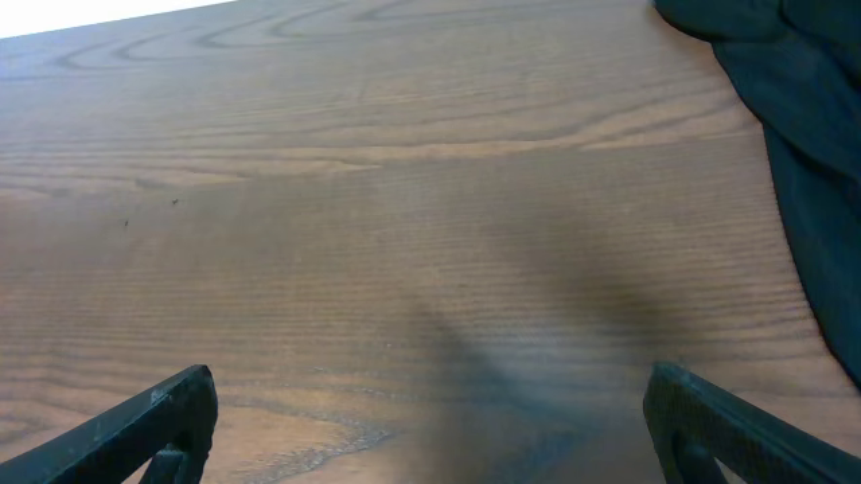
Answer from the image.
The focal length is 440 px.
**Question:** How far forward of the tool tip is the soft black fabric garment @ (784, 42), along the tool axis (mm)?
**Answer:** 263 millimeters.

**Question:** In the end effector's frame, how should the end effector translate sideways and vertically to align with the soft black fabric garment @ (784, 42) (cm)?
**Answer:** The alignment correction needed for the soft black fabric garment @ (784, 42) in the end effector's frame is 25 centimeters to the right and 7 centimeters up.

